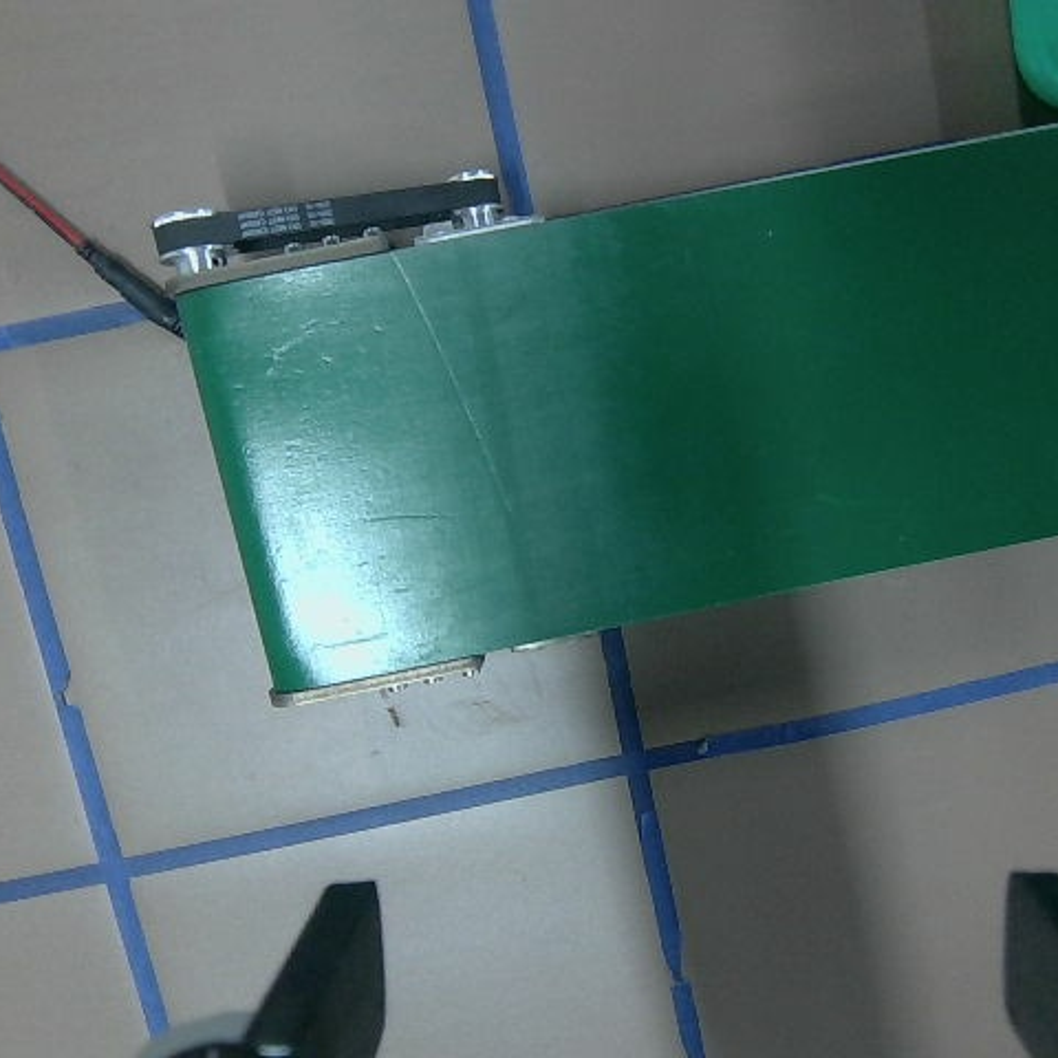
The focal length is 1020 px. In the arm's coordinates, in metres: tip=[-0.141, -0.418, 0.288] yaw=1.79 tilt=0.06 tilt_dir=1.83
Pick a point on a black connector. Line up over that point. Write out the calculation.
Black connector: pixel (131, 285)
Going straight down, the gripper lands at: (607, 621)
Gap right in the image ≈ -0.191 m
Gap up in the image ≈ 0.133 m
Image right, in the arm's axes = (cos(yaw), sin(yaw)) = (cos(1.79), sin(1.79)) = (-0.217, 0.976)
Image up, in the arm's axes = (-sin(yaw), cos(yaw)) = (-0.976, -0.217)
Move = gap right × image right + gap up × image up = -0.191 × (-0.217, 0.976) + 0.133 × (-0.976, -0.217) = (-0.088, -0.215) m
Goal = tip + move = (-0.141, -0.418) + (-0.088, -0.215) = (-0.229, -0.633) m
Length of the move = √((-0.088)² + (-0.215)²) = 0.232 m
Lined up already (within 0.02 m)? 0.232 ≥ 0.02, so no
